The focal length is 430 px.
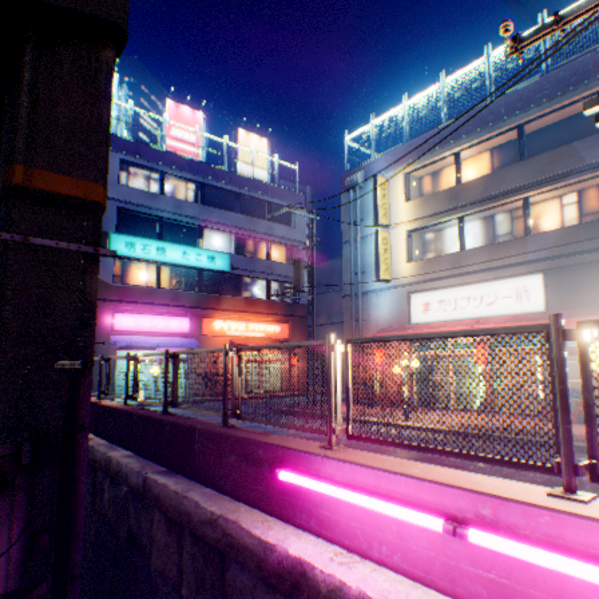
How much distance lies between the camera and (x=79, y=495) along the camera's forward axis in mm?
5517

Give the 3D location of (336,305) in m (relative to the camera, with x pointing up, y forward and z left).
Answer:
(-0.54, 38.89, -3.44)

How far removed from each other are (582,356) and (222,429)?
4859mm

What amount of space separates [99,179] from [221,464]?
5.25 meters

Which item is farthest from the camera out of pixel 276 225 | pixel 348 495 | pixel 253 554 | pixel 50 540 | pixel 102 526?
pixel 276 225

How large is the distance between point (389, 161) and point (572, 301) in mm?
11298

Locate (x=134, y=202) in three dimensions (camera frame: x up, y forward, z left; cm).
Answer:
(588, 2655, 995)

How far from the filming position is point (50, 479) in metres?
6.73

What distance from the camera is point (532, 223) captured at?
55.2 feet

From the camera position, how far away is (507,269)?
16429mm

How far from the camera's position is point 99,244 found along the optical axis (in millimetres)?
6075

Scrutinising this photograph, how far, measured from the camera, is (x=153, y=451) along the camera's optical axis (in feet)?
26.9

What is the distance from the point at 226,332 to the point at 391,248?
13.4 meters

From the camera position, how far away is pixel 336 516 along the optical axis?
4.24 meters

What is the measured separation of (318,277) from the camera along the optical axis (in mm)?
41229

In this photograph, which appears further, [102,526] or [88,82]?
[102,526]

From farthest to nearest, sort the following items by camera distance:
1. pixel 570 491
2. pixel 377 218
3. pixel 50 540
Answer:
1. pixel 377 218
2. pixel 50 540
3. pixel 570 491

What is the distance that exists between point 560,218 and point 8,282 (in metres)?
17.4

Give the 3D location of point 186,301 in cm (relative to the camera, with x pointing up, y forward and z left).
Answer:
(-13, 2781, 718)

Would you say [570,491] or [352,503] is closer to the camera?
[570,491]

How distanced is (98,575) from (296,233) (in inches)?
1088

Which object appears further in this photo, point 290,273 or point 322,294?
point 322,294

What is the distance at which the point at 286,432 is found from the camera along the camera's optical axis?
1388cm
